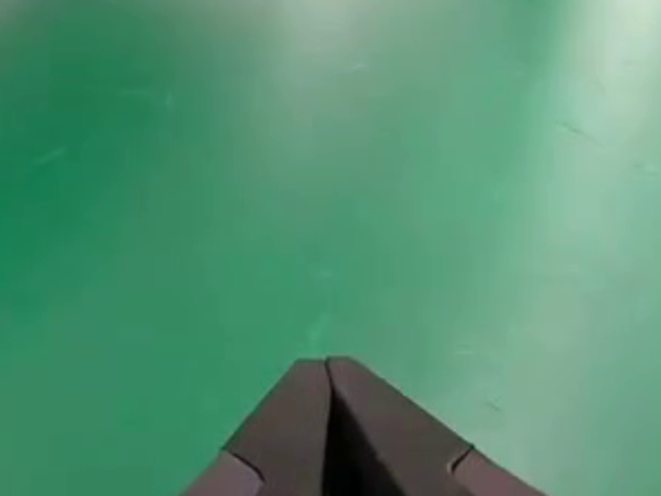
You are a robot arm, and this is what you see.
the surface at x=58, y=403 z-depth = 18.3 centimetres
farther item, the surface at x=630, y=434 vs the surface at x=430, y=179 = The surface at x=430, y=179
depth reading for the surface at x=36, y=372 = 19.0 centimetres
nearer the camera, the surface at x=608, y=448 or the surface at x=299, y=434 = The surface at x=299, y=434
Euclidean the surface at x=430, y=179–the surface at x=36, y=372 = 13.6 centimetres
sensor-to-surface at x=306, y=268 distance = 21.6 centimetres
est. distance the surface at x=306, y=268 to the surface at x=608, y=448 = 9.3 centimetres
